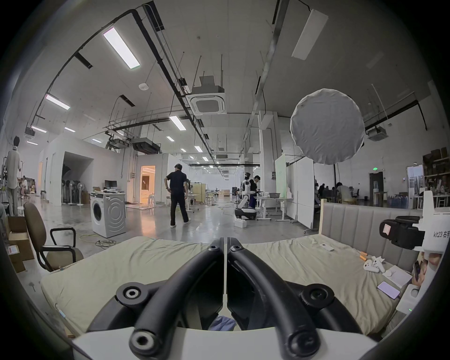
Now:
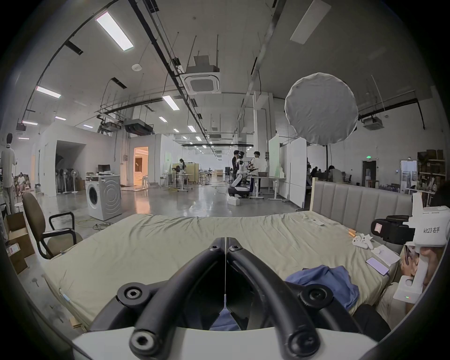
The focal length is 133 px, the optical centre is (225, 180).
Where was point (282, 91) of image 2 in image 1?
[286, 108]
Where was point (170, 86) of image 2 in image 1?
[177, 106]
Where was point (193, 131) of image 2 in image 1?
[200, 151]
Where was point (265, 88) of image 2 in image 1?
[270, 107]
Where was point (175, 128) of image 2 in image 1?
[183, 148]
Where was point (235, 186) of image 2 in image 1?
[242, 208]
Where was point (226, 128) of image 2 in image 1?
[232, 148]
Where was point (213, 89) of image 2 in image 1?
[218, 110]
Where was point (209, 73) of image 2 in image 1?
[215, 94]
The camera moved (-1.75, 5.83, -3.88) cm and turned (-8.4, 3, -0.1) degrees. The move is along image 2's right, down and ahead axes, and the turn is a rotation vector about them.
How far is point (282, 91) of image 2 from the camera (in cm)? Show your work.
In image 1: (286, 108)
Lens distortion: too large to triangulate
Depth ≈ 528.9 cm
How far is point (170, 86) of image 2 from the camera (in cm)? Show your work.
In image 1: (177, 106)
Lens distortion: too large to triangulate
Depth ≈ 469.4 cm
